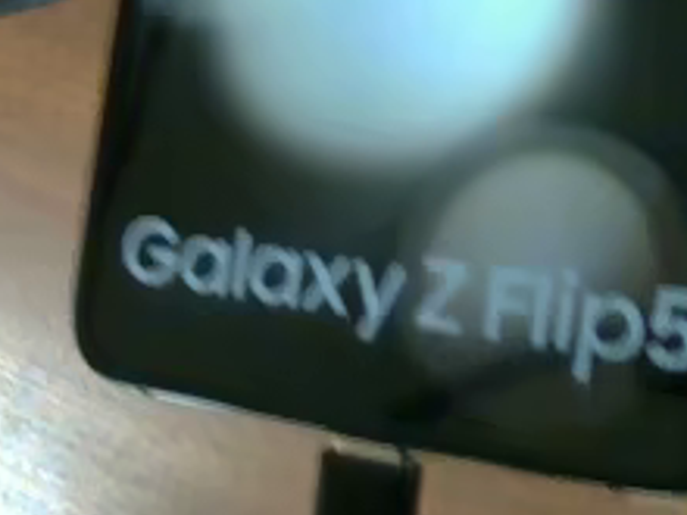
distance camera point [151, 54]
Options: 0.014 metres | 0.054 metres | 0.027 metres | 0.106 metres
0.106 metres
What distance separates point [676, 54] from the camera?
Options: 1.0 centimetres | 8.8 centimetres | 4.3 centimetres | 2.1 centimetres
8.8 centimetres
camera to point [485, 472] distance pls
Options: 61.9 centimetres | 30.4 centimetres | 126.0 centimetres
30.4 centimetres
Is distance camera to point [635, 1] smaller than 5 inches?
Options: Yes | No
Yes
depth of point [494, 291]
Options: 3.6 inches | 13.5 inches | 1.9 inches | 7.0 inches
3.6 inches
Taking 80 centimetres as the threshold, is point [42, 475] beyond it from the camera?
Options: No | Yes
No
